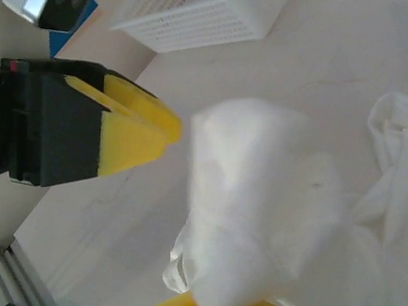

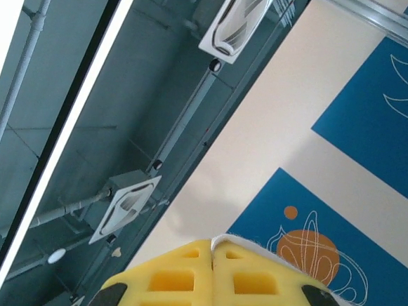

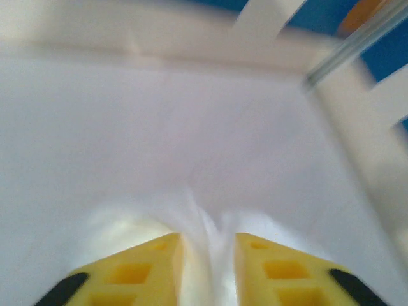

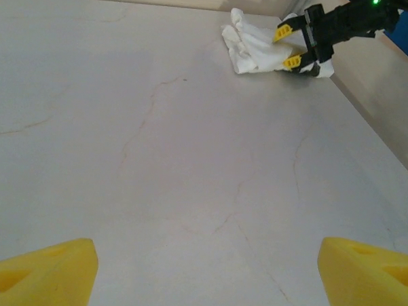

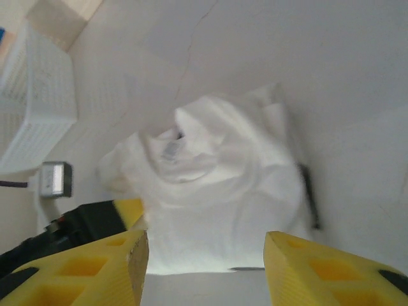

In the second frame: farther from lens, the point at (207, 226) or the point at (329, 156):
The point at (207, 226)
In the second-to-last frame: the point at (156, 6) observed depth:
562 millimeters
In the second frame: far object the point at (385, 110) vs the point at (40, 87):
The point at (40, 87)
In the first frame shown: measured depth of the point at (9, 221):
709 millimeters
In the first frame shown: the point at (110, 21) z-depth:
704 millimeters
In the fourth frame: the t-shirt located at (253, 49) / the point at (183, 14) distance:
176 millimeters
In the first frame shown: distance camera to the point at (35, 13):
199 millimeters
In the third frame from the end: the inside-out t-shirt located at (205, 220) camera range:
404 millimeters
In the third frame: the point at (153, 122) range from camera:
437 millimeters
